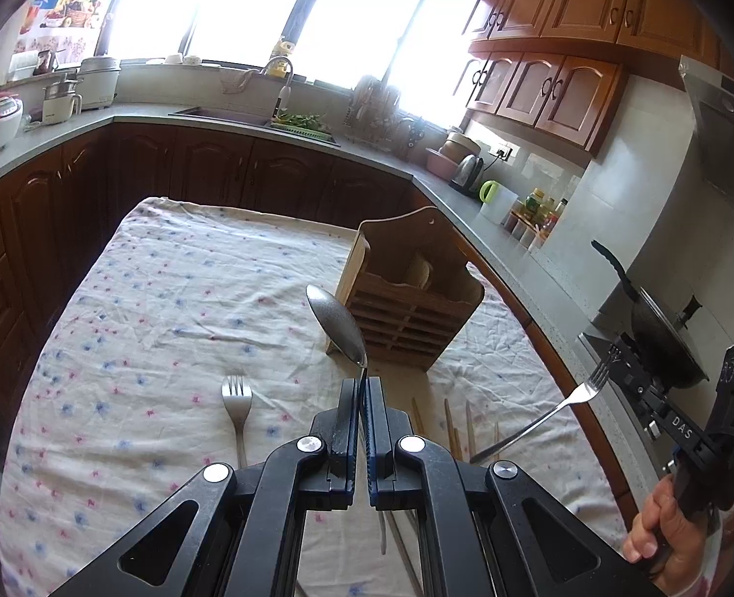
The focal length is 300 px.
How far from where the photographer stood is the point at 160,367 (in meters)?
0.237

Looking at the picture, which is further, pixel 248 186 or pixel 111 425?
pixel 248 186

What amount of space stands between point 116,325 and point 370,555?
337 mm

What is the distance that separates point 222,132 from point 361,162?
0.604 metres

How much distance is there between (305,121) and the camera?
1199 millimetres

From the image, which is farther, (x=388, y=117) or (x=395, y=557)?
(x=388, y=117)

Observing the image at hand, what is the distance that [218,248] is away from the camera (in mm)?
417

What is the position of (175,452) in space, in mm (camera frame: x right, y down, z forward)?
(-156, 124, 186)

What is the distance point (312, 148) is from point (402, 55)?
43.45 inches

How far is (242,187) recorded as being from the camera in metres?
1.164

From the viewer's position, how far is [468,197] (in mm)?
1432

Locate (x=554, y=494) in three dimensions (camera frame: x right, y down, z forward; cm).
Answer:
(24.8, 25.1, 27.4)

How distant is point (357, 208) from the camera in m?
1.341

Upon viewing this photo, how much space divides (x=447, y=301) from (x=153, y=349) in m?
0.312

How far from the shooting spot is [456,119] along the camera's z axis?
1.784 m

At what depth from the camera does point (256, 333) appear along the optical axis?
0.323 meters

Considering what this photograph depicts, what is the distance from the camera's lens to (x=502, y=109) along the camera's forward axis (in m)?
1.115

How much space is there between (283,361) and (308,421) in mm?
75

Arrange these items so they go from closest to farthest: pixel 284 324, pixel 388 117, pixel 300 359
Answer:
pixel 300 359, pixel 284 324, pixel 388 117

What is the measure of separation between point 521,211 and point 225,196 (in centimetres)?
130.0

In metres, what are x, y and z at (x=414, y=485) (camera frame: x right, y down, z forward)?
(0.012, 0.044, 0.062)

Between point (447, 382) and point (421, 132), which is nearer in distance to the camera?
point (447, 382)

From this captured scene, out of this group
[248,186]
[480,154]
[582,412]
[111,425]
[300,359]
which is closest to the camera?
[111,425]
